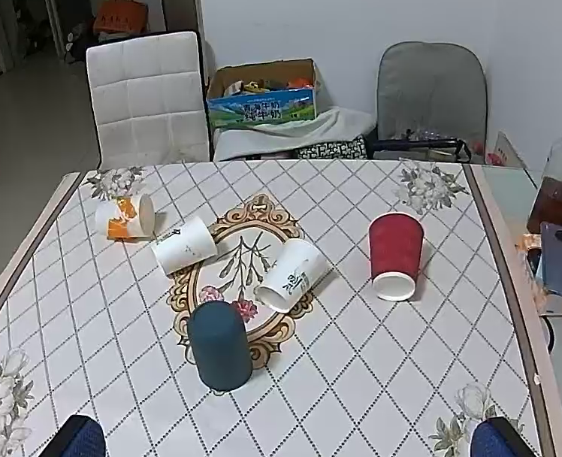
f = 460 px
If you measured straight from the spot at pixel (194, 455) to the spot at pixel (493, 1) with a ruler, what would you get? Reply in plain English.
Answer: distance from the spot at pixel (194, 455) to the spot at pixel (493, 1) is roughly 142.1 centimeters
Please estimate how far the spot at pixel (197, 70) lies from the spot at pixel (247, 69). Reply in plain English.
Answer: The spot at pixel (247, 69) lies at a distance from the spot at pixel (197, 70) of about 18.0 centimeters.
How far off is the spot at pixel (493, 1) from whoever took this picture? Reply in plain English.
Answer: In camera coordinates, the spot at pixel (493, 1) has a depth of 118.6 centimeters.
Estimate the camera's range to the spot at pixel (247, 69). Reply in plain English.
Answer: From where the picture was taken, the spot at pixel (247, 69) is about 142.9 centimeters away.
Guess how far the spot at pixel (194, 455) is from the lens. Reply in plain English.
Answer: Seen from the camera, the spot at pixel (194, 455) lies at a depth of 48.2 centimeters.
